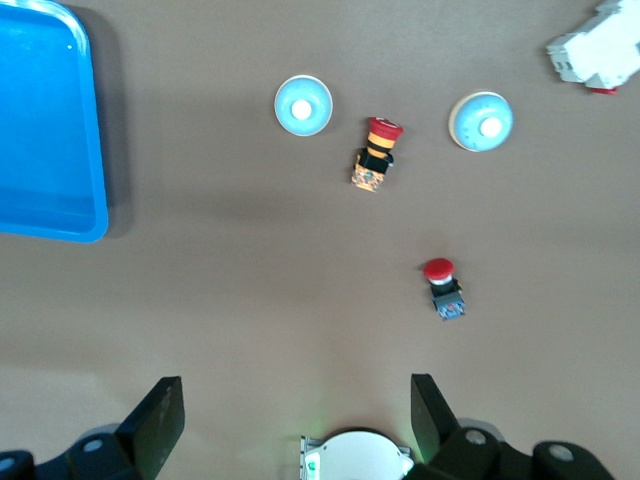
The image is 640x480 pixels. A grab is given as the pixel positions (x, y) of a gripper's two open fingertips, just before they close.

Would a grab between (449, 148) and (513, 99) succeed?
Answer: Yes

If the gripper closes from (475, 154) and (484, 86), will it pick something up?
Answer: Yes

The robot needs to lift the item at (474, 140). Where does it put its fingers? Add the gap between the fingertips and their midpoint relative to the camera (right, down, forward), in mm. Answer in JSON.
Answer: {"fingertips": [[460, 156], [497, 83]], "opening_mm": 83, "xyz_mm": [172, -133, 424]}

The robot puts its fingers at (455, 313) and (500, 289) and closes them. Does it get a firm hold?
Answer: No

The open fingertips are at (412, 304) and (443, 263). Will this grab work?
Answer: No

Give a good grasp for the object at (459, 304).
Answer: [[422, 293], [466, 279]]

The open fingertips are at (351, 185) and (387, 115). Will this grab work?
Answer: Yes

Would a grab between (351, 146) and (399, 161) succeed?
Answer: Yes

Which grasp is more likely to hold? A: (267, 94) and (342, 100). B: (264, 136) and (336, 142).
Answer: A

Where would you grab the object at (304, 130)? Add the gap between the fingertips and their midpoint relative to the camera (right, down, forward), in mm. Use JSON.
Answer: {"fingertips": [[274, 79], [332, 130]], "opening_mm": 82, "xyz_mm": [-20, -149, 424]}

